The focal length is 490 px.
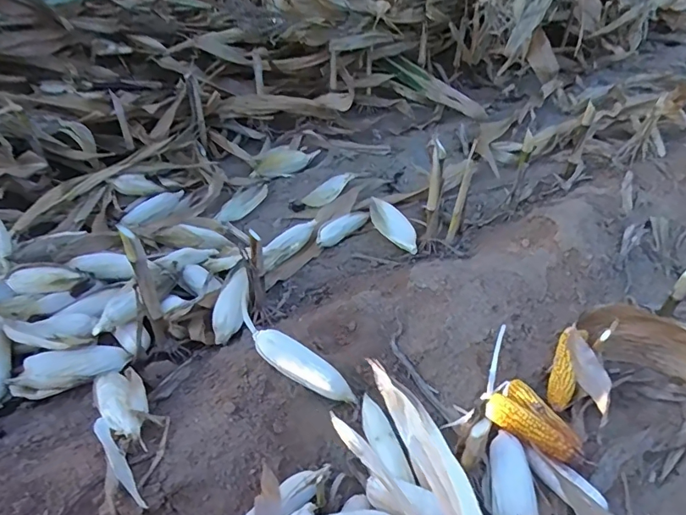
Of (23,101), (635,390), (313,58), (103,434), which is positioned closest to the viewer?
(103,434)

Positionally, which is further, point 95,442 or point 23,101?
point 23,101

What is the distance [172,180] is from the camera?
1.567m

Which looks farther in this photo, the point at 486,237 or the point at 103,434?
the point at 486,237

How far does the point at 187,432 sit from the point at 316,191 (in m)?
0.900

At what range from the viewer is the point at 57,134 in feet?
5.364

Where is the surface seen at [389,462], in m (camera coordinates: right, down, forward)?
(0.078, 0.344, 0.817)

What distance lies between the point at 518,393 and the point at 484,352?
0.100 meters

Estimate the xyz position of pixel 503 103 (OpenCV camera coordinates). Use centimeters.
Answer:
(71.1, -68.1, 215.4)

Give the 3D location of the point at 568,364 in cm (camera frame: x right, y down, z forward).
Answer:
(45.7, 21.7, 98.5)

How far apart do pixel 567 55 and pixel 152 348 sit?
2480 mm

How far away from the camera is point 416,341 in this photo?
3.320 feet

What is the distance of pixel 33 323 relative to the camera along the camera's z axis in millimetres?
1068

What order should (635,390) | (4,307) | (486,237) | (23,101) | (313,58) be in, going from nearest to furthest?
(635,390)
(4,307)
(486,237)
(23,101)
(313,58)

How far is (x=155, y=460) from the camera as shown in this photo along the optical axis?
0.774m

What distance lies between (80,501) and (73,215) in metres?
0.936

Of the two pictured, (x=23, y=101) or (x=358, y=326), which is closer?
(x=358, y=326)

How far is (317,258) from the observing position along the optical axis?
52.12 inches

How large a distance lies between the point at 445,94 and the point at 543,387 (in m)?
1.469

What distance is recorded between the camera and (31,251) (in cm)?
119.7

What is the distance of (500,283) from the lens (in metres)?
1.107

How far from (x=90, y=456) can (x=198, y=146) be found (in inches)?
44.72

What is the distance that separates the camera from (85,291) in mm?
1115
